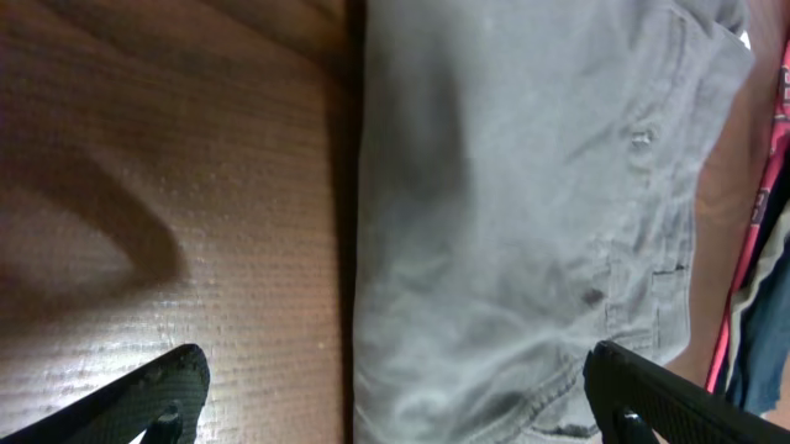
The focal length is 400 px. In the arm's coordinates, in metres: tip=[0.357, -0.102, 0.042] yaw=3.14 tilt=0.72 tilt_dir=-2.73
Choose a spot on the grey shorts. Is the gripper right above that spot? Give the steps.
Grey shorts: at (547, 102)
Spot straight below the gripper: (293, 295)
Offset right in the image: about 0.092 m
Offset up in the image: about 0.068 m
Image right, in the arm's axes = (cos(yaw), sin(yaw)) = (cos(3.14), sin(3.14)) = (-1.000, 0.002)
Image up, in the arm's axes = (-sin(yaw), cos(yaw)) = (-0.002, -1.000)
Move = offset right * image right + offset up * image up = 0.092 * (-1.000, 0.002) + 0.068 * (-0.002, -1.000) = (-0.092, -0.068) m
New position = tip + move = (0.357, -0.102) + (-0.092, -0.068) = (0.265, -0.170) m
Distance to move = sqrt((-0.092)^2 + (-0.068)^2) = 0.114 m
Lined up (within 0.02 m)? 0.114 >= 0.02, so no
